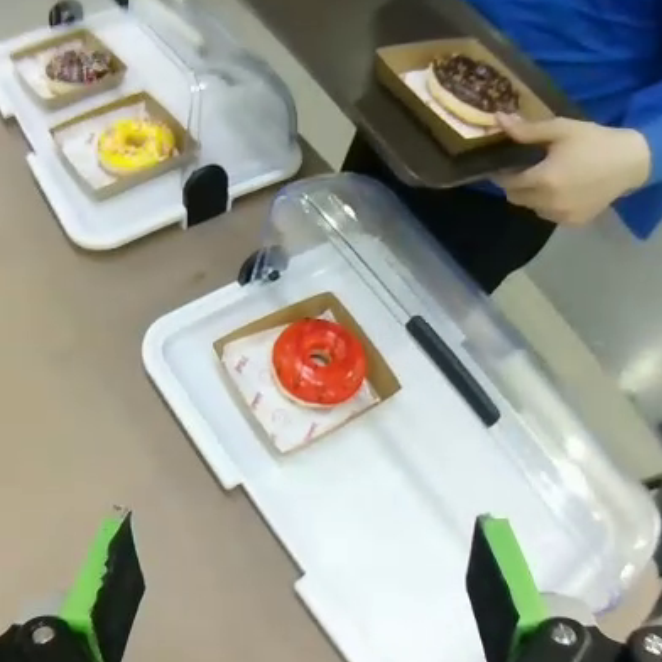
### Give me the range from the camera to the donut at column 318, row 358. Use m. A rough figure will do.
0.60 meters

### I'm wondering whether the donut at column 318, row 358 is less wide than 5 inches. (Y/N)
Y

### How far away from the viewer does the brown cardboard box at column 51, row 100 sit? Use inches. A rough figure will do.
28 inches

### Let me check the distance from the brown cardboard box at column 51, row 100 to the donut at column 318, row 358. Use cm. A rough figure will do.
50 centimeters

